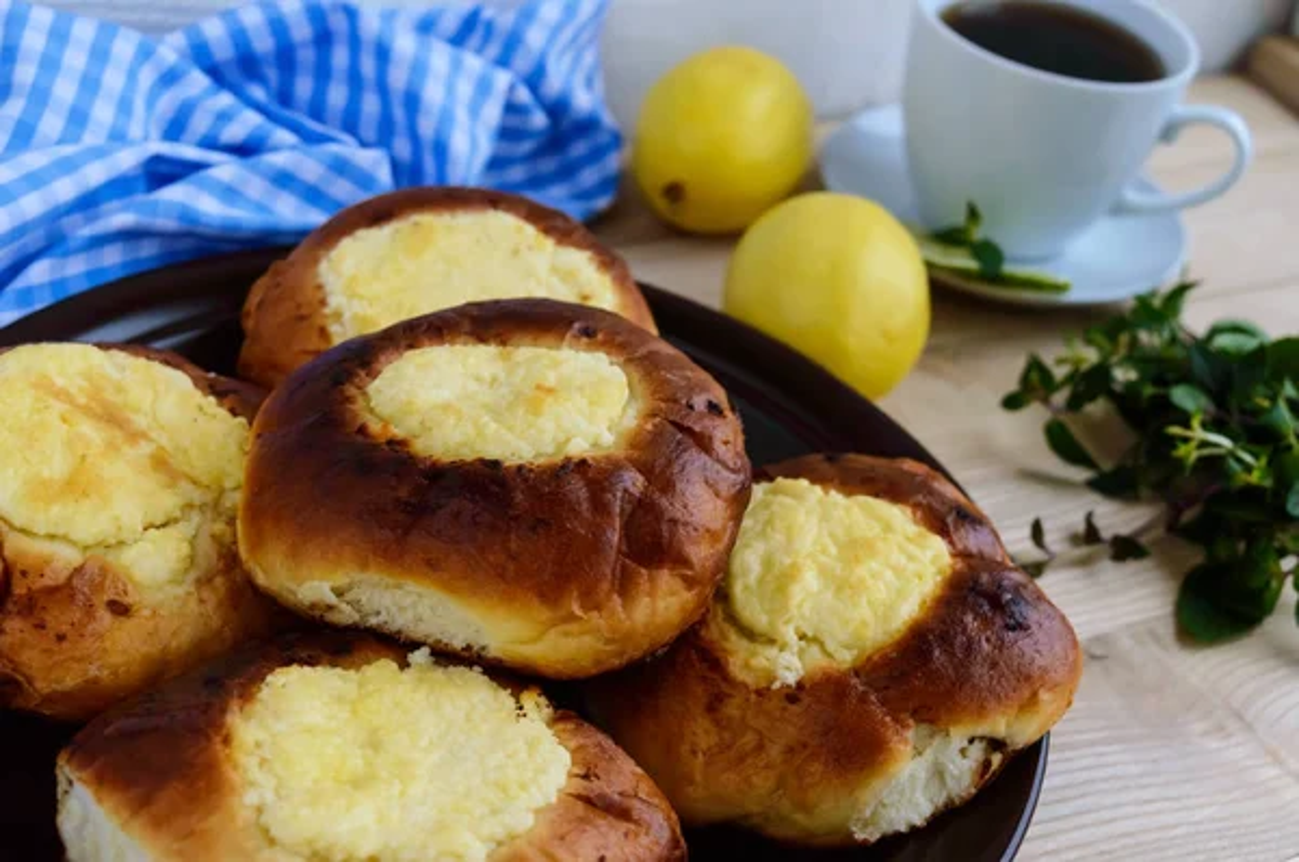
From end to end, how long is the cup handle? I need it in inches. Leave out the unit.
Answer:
2.0
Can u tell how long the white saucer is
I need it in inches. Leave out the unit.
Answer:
5.0
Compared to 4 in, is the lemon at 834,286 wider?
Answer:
No
